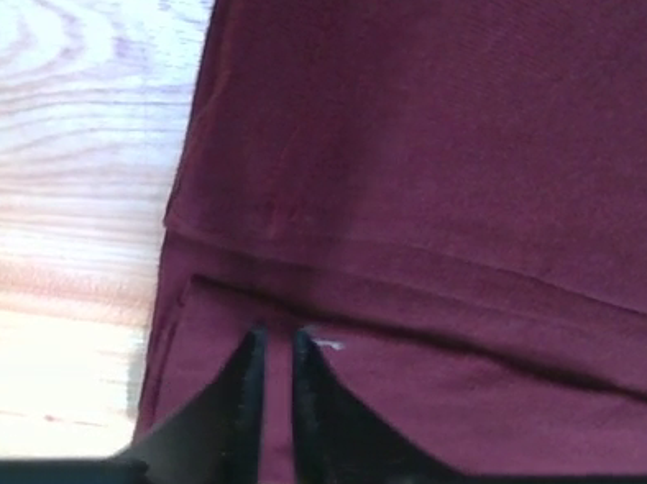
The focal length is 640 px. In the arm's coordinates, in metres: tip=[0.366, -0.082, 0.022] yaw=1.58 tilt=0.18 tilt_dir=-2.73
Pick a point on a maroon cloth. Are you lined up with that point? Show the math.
Maroon cloth: pixel (491, 146)
Where the gripper would land: (280, 318)
Gap right in the image ≈ 0.038 m
Gap up in the image ≈ 0.054 m
Image right, in the arm's axes = (cos(yaw), sin(yaw)) = (cos(1.58), sin(1.58)) = (-0.009, 1.000)
Image up, in the arm's axes = (-sin(yaw), cos(yaw)) = (-1.000, -0.009)
Move = gap right × image right + gap up × image up = 0.038 × (-0.009, 1.000) + 0.054 × (-1.000, -0.009) = (-0.054, 0.038) m
Target = tip + move = (0.366, -0.082) + (-0.054, 0.038) = (0.312, -0.044) m
Length of the move = √((-0.054)² + 0.038²) = 0.066 m
Lined up (within 0.02 m)? 0.066 ≥ 0.02, so no
